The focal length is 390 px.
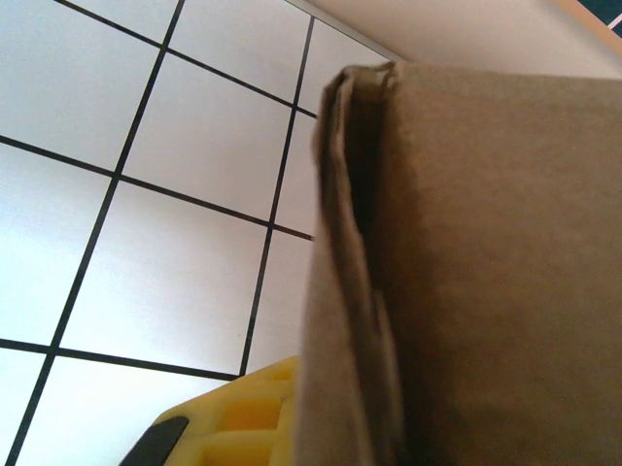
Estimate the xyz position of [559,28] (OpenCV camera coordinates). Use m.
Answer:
(0.227, -0.188, 0.345)

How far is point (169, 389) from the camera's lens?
0.210 meters

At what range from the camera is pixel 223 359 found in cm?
22.7

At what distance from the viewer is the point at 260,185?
26.8cm

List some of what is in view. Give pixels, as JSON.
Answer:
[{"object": "cardboard", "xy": [486, 272]}]

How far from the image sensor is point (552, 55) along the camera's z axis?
0.371 m

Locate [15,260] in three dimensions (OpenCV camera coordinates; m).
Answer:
(-0.149, 0.013, 0.193)

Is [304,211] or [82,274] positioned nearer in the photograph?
[82,274]

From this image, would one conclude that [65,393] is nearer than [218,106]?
Yes

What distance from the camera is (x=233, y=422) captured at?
70mm

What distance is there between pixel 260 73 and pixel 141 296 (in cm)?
18.5

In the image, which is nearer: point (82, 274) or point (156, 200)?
point (82, 274)

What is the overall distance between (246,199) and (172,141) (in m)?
0.060

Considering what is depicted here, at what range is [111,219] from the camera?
21.8 cm

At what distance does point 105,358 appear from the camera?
7.86 inches

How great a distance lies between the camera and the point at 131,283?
0.215 m

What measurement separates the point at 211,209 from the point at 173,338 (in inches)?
3.24

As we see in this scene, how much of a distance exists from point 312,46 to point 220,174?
0.150m
